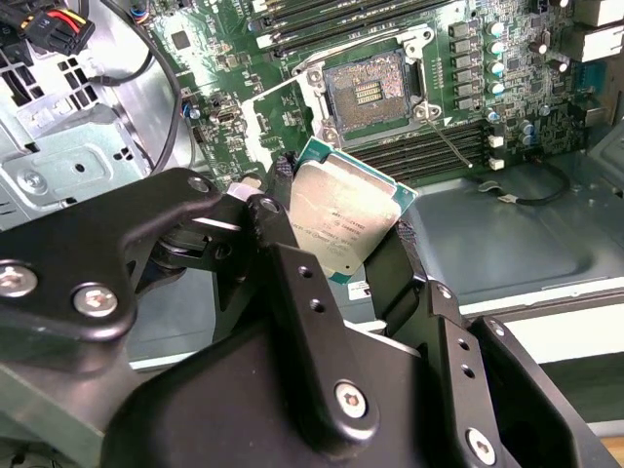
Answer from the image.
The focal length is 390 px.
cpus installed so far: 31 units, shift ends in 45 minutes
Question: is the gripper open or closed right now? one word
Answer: closed

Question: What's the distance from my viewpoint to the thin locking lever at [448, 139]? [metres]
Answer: ~0.307 m

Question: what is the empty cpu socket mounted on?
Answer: the green circuit board

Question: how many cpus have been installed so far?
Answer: 31 units

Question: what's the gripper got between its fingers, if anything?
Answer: a cpu chip

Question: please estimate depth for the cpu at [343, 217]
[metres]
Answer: ~0.149 m

